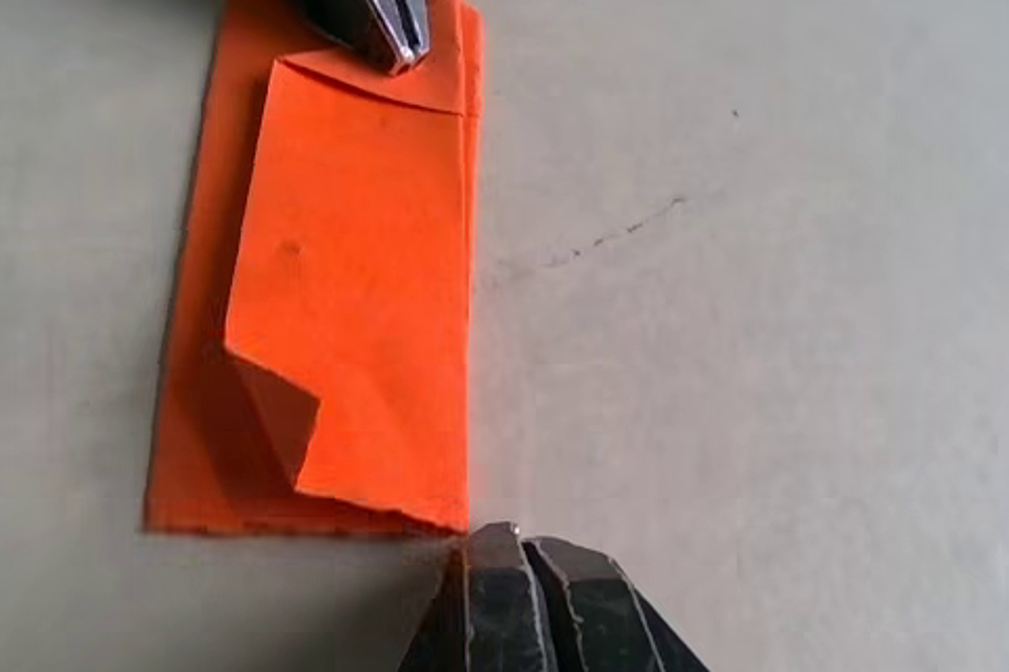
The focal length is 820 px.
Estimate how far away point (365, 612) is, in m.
0.10
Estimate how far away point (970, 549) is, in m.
0.11
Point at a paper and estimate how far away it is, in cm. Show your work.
Location: (327, 306)
Edges: (184, 246), (471, 255)
Size in pixels = sqrt((471 - 184)**2 + (255 - 246)**2) = 287 px
Physical size ~ 4.3 cm
Distance from the camera = focal length * physical size / size in pixels = 820 * 4.3 / 287 = 12.3 cm
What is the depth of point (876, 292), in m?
0.13
